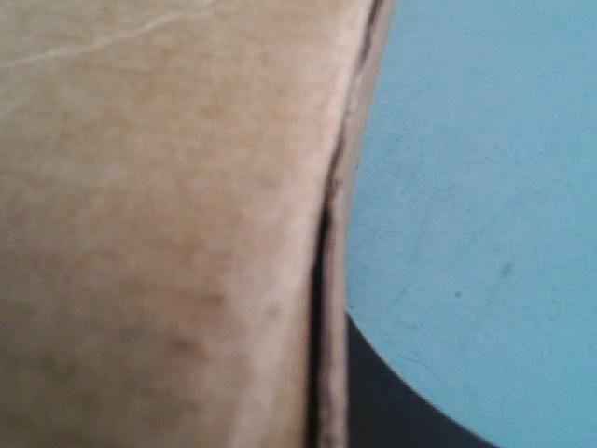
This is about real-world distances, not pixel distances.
Kindly provide the distance between the spot at pixel column 520, row 151 and the spot at pixel column 591, row 291. 10.7 centimeters
So how far away from us is the spot at pixel column 478, row 20 in this picture? 33.7 centimeters
How far from the camera would you say the spot at pixel column 483, row 21 is? 33.7 centimeters
